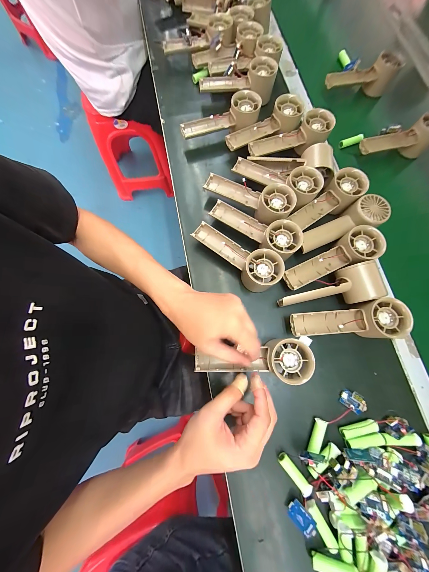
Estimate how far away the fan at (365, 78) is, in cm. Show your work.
Edges: (327, 89), (402, 58)
Actual size ≈ 18.1 cm
Size in the image = √((402 − 327)² + (89 − 58)²) = 81 px
Focal length ≈ 190 px
Depth = focal length × actual size ÷ size in the image = 190 × 18.1 ÷ 81 = 42.5 cm
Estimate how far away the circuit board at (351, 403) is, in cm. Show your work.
Edges: (340, 391), (366, 411)
Actual size ≈ 4.8 cm
Size in the image = √((366 − 340)² + (411 − 391)²) = 33 px
Depth = focal length × actual size ÷ size in the image = 190 × 4.8 ÷ 33 = 27.6 cm
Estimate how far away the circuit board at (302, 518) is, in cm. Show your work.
Edges: (289, 502), (315, 535)
Actual size ≈ 5.3 cm
Size in the image = √((315 − 289)² + (535 − 502)²) = 42 px
Depth = focal length × actual size ÷ size in the image = 190 × 5.3 ÷ 42 = 24.0 cm
